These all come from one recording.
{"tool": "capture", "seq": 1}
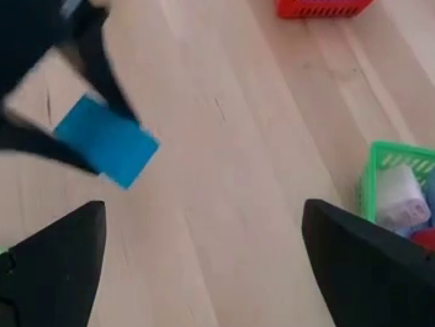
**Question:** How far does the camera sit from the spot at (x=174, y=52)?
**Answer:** 42 cm

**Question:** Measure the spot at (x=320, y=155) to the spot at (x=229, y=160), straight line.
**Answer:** 9 cm

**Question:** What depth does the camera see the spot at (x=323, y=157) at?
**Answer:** 39 cm

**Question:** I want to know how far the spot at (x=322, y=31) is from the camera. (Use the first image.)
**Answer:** 44 cm

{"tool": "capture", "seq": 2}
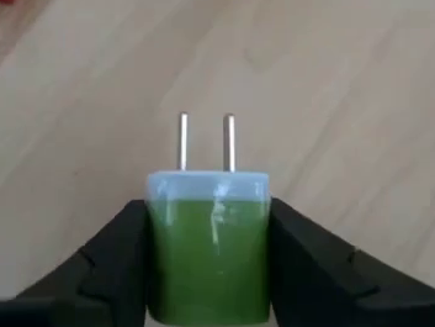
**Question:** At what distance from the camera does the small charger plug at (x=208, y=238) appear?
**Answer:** 9 cm

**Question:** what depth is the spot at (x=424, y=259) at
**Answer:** 13 cm

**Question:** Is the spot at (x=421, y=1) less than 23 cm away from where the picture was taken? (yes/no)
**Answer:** Yes

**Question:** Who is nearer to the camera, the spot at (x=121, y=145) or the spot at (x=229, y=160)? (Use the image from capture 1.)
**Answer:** The spot at (x=121, y=145)

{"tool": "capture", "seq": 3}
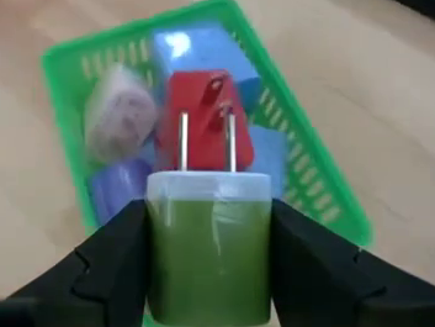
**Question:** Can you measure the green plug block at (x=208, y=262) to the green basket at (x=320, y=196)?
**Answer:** 12 cm

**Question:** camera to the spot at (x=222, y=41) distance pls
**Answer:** 22 cm

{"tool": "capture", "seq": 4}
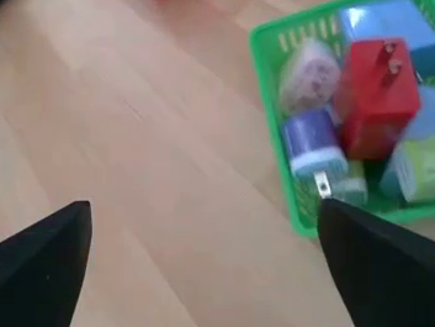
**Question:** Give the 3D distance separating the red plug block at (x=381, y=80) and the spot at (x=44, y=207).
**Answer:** 30 cm

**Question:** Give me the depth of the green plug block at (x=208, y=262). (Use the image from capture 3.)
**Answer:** 9 cm

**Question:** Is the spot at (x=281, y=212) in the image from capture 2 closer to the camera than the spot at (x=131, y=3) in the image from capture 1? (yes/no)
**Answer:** Yes

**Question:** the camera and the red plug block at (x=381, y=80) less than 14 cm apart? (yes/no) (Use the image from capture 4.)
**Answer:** No

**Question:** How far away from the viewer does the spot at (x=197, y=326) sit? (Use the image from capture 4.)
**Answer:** 27 cm

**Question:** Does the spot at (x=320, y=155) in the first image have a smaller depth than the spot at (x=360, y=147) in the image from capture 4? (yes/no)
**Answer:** No

